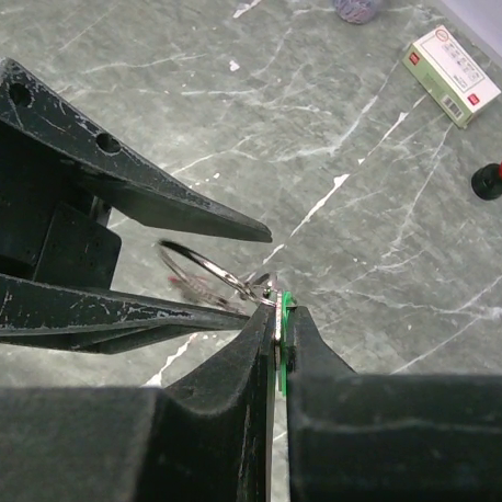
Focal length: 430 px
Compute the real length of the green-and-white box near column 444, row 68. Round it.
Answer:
0.11 meters.
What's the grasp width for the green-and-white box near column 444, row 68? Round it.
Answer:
0.06 meters.
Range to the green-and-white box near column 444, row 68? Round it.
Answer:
0.50 meters.
